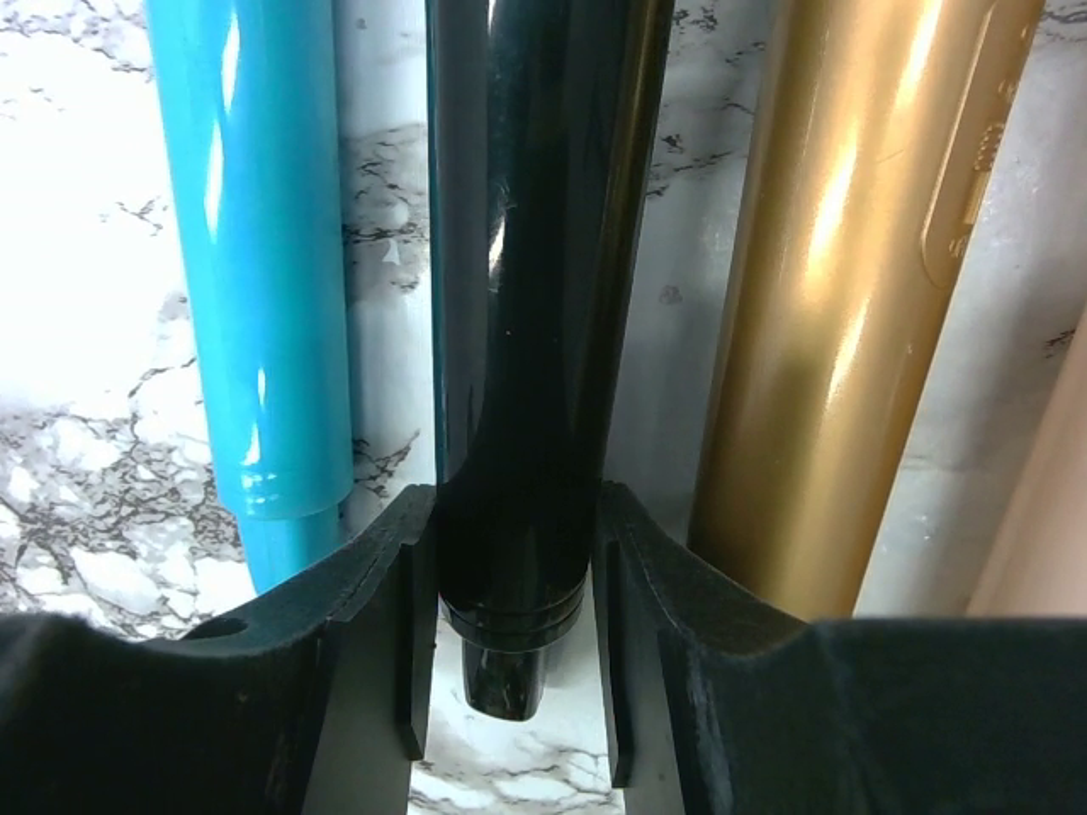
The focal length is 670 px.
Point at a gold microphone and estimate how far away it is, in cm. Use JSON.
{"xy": [889, 94], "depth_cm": 8.6}
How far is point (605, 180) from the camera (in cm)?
9.4
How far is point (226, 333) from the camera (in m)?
0.14
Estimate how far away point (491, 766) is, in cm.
19.0
